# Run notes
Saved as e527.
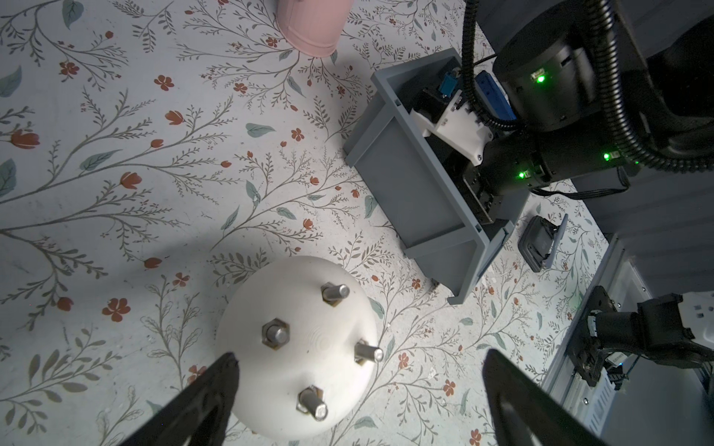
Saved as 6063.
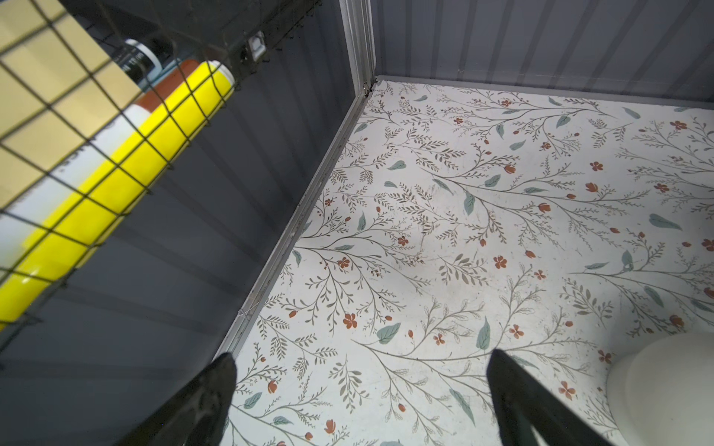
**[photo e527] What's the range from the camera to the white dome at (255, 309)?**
15.3 centimeters

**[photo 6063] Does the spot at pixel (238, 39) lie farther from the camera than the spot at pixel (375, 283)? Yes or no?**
No

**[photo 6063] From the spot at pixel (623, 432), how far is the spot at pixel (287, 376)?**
34.8 centimeters

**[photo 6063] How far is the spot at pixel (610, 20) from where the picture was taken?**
36.9 centimeters

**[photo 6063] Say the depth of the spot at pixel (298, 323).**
33.8 centimeters

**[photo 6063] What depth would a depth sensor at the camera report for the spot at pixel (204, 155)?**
27.6 centimeters

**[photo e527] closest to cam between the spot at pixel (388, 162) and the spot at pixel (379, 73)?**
The spot at pixel (379, 73)

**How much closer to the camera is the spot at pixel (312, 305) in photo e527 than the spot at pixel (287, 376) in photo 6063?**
15.5 centimeters

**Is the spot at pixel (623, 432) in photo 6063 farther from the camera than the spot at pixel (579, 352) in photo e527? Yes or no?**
No

